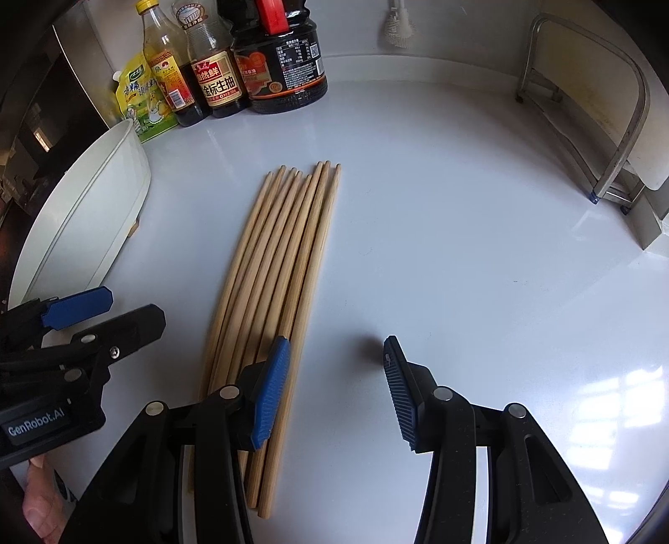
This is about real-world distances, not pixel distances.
* **measured distance the spot at pixel (x=323, y=406) to the spot at pixel (x=235, y=353):** 5.6 cm
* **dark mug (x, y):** No dark mug in this image
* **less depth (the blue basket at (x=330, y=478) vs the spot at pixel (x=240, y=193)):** Can't see any blue basket
